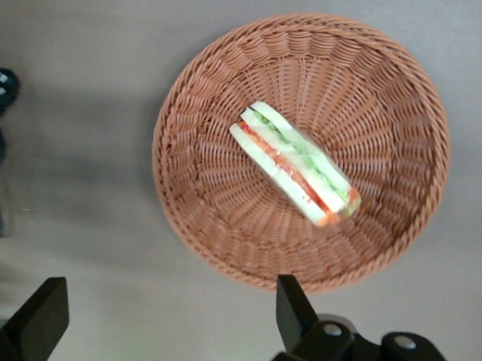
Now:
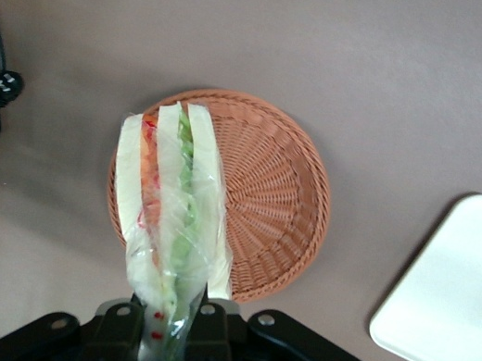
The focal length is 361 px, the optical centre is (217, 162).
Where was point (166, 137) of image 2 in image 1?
moved
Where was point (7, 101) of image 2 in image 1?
[4, 107]
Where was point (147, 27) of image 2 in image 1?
out of view
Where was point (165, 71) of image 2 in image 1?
[192, 19]
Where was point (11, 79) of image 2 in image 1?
[3, 76]
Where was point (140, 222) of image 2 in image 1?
moved
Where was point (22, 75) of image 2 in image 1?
[15, 70]
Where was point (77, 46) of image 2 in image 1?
[74, 16]
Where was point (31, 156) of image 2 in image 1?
[50, 169]
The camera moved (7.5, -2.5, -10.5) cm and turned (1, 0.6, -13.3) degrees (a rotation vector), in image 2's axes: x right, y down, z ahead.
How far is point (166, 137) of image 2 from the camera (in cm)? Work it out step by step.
In image 1: it moved, so can't triangulate
Estimated depth ≈ 14.8 cm
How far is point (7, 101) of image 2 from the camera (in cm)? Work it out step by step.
In image 1: (4, 107)
Lens distortion: small
Without the rotation = (4, 107) rotated by (-1, -0.6, 13.3) degrees = (17, 65)
Shift in y = 65 − 101 = -36 px
Pixels from centre = 65 − 162 = -97 px
Depth = (focal length × move down − pixels from centre × move ahead) ÷ shift = (361 × (-2.5) − (-97) × (-10.5)) ÷ (-36) = (-902.5 − 1018.5) ÷ (-36) = -1921 ÷ (-36) = 53.4 cm
